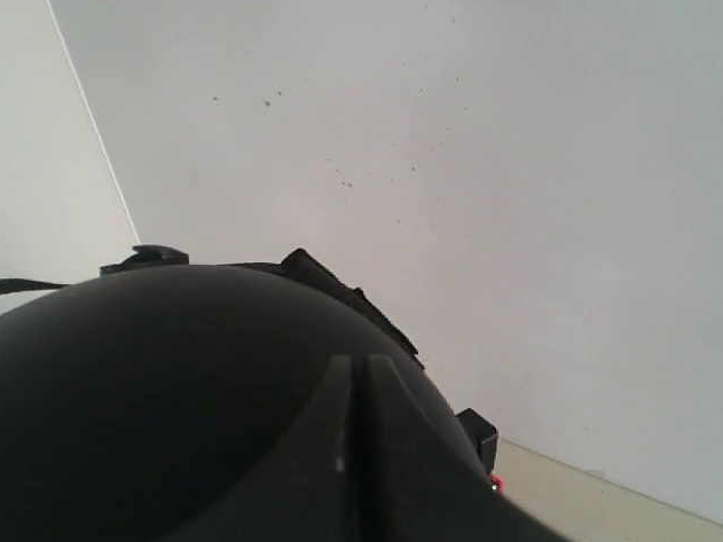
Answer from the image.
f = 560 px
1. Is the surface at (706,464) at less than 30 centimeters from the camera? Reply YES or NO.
NO
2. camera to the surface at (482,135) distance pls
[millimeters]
507 millimeters
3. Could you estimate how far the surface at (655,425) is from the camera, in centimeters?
56.3 centimeters
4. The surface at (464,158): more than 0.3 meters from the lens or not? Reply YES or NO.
YES
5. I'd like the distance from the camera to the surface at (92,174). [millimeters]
831 millimeters
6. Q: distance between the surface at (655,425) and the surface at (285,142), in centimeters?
48.6 centimeters
